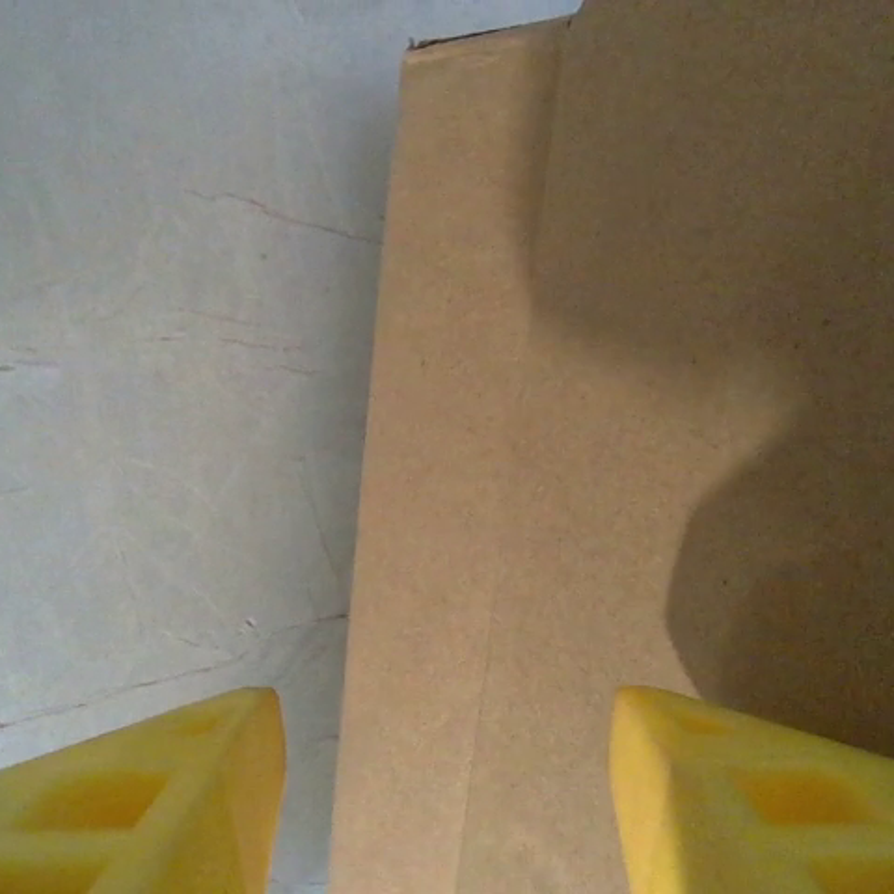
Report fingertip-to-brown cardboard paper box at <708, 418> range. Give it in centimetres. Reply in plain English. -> Estimated at 5.0 cm.
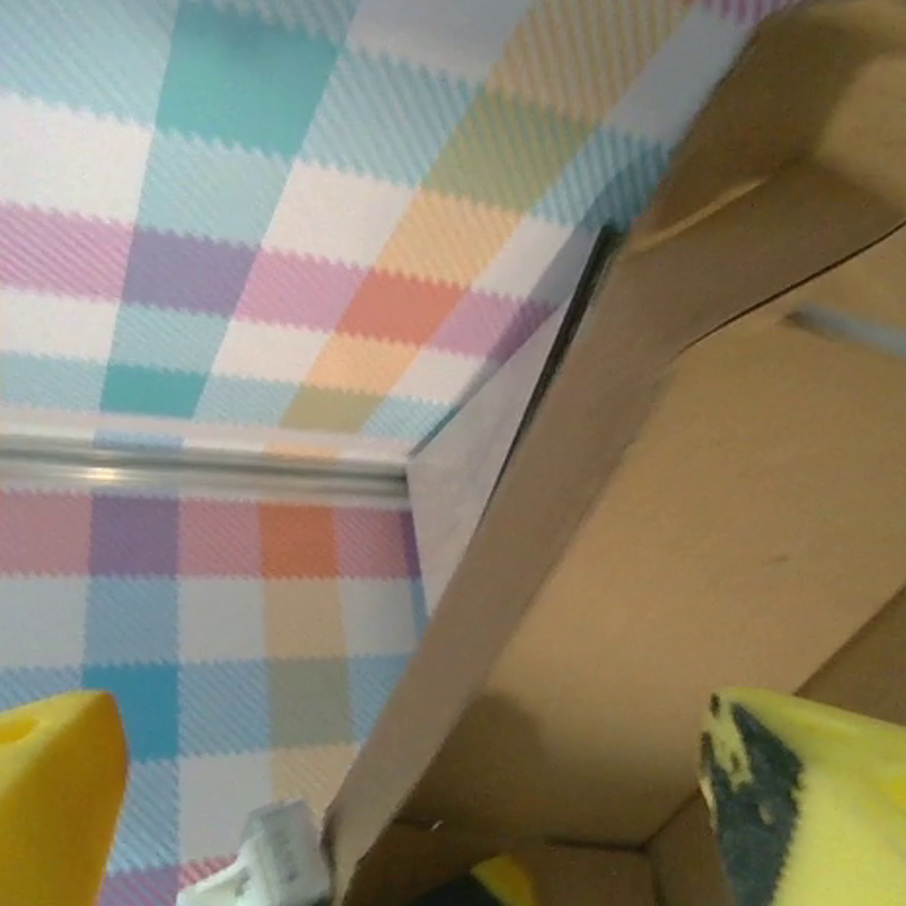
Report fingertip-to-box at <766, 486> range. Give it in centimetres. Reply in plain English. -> Estimated at 17.7 cm.
